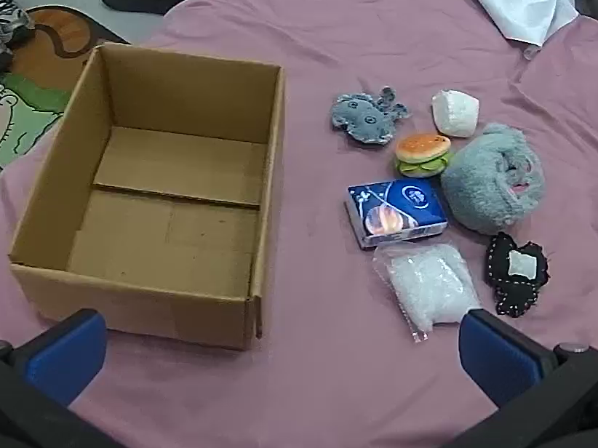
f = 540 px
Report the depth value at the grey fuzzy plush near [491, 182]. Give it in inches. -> 15.7
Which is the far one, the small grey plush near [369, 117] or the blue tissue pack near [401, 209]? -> small grey plush
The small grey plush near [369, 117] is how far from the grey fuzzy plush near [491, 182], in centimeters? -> 13.5
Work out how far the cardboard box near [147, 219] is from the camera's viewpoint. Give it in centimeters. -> 41.9
